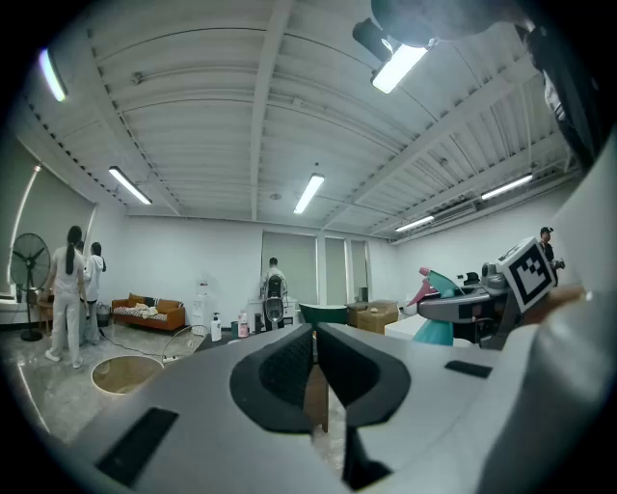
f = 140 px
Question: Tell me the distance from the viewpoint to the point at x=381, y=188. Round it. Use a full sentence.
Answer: Relative to the camera, the point at x=381, y=188 sits at a depth of 2.5 meters.

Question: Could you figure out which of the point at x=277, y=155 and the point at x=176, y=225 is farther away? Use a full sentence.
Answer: Of the point at x=277, y=155 and the point at x=176, y=225, the one with the larger depth is the point at x=176, y=225.

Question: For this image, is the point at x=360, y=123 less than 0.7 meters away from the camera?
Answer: no

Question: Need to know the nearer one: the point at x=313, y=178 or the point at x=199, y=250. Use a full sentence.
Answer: The point at x=313, y=178 and the point at x=199, y=250 differ in depth, and the closer of them is the point at x=313, y=178.

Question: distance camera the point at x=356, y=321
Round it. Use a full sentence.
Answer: The depth of the point at x=356, y=321 is 3.1 meters.

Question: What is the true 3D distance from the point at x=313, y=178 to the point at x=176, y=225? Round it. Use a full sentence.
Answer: Between the point at x=313, y=178 and the point at x=176, y=225, the distance is 3.5 meters.

